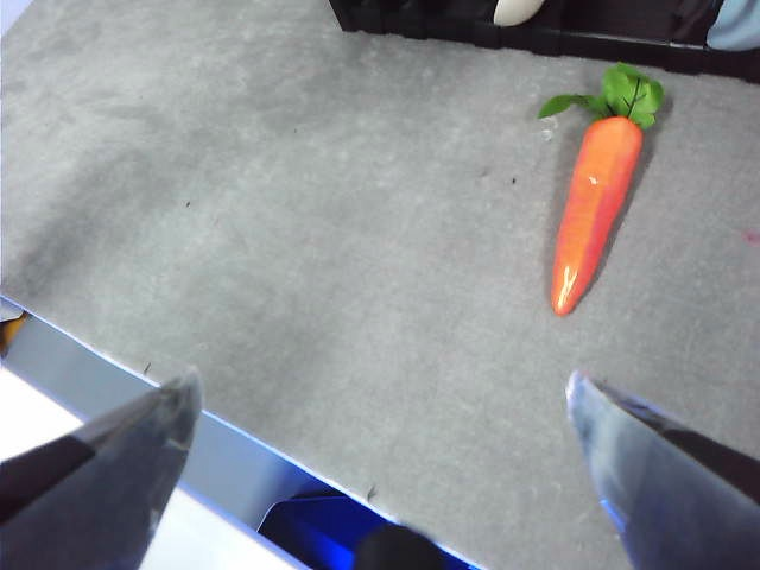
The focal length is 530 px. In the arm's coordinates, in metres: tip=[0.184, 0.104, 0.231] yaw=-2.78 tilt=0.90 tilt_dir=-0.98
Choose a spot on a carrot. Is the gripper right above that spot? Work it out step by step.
Carrot: at (594, 207)
Going straight down, the gripper lands at: (483, 499)
Offset right in the image: about 0.088 m
Offset up in the image: about 0.174 m
Image right, in the arm's axes = (cos(yaw), sin(yaw)) = (cos(-2.78), sin(-2.78)) = (-0.935, -0.354)
Image up, in the arm's axes = (-sin(yaw), cos(yaw)) = (0.354, -0.935)
Move = offset right * image right + offset up * image up = 0.088 * (-0.935, -0.354) + 0.174 * (0.354, -0.935) = (-0.021, -0.194) m
Target = tip + move = (0.184, 0.104) + (-0.021, -0.194) = (0.163, -0.090) m
Distance to move = sqrt((-0.021)^2 + (-0.194)^2) = 0.195 m
Lined up (within 0.02 m)? 0.195 >= 0.02, so no
